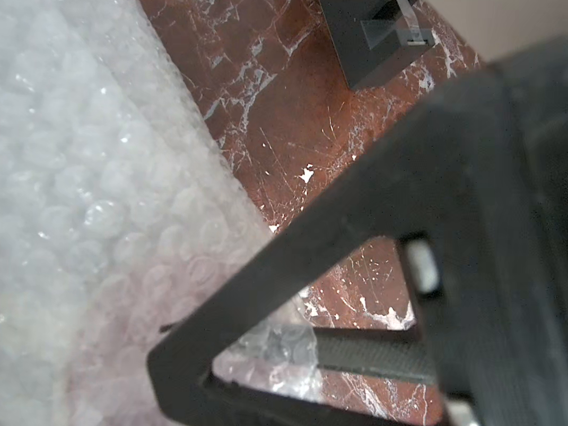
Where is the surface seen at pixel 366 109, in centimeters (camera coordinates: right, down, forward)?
(7.2, -8.2, 31.7)

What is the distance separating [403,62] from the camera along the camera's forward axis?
295 millimetres

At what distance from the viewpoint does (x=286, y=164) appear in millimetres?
260

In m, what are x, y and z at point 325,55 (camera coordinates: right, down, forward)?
(0.034, -0.118, 0.305)

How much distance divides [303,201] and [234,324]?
19.6 cm

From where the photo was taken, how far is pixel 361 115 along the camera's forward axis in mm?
312

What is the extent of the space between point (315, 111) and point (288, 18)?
0.071 meters

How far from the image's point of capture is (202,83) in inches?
9.47

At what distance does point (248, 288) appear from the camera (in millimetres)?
64

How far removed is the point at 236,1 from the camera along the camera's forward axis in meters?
0.271

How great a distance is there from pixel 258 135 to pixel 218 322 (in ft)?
0.648

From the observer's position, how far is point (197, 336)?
0.072m

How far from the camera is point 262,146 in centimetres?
25.3

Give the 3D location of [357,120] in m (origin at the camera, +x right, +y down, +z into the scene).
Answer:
(0.062, -0.071, 0.307)

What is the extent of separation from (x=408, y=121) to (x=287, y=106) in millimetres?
235

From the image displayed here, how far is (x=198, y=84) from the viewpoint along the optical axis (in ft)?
0.783
